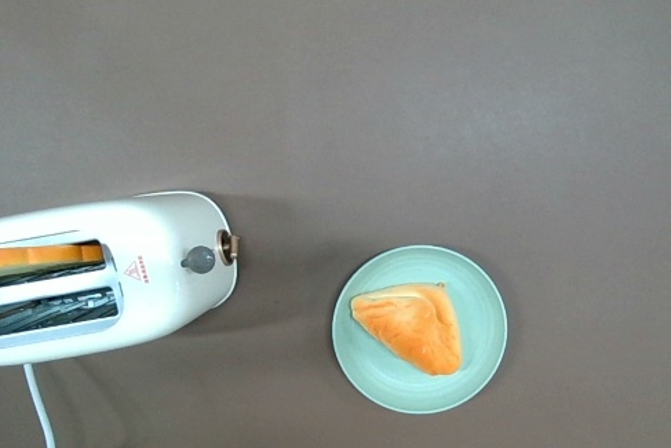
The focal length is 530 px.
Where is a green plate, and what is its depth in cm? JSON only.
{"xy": [480, 361], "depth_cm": 62.6}
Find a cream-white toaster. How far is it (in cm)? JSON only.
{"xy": [95, 279], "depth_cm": 45.4}
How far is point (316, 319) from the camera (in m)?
0.625
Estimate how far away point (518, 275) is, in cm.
62.2
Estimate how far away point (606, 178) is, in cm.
60.6
